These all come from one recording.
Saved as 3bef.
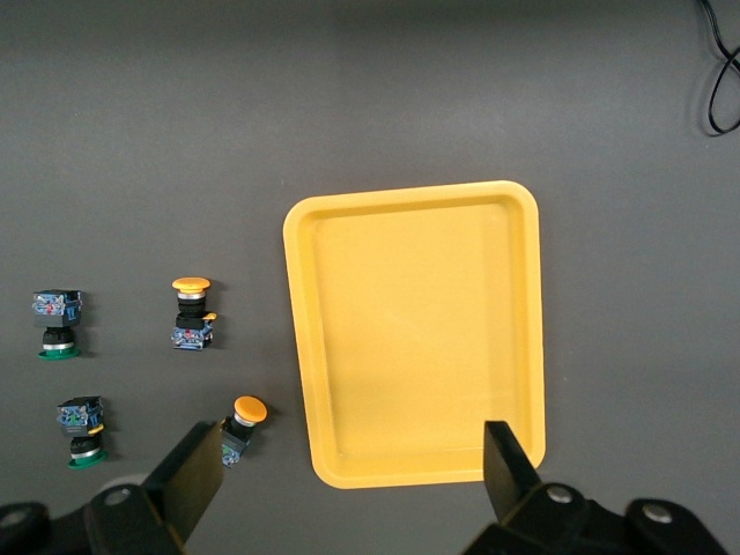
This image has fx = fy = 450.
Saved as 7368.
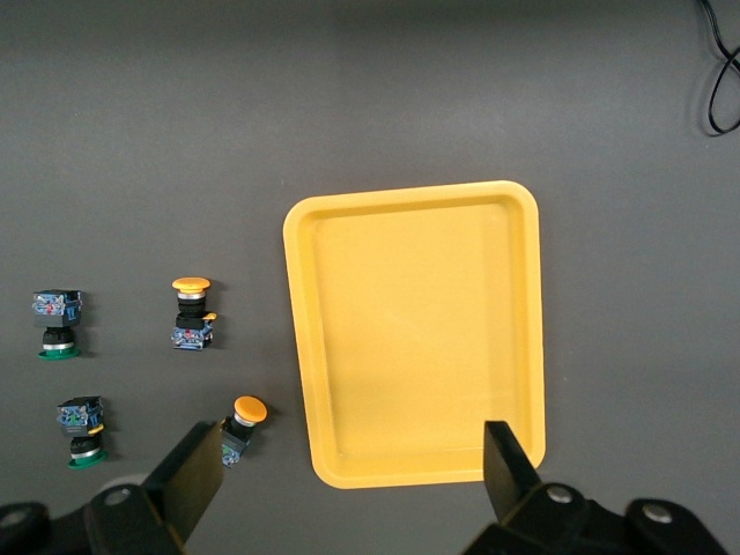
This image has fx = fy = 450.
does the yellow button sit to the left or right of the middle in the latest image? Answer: left
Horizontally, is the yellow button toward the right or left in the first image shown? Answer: left
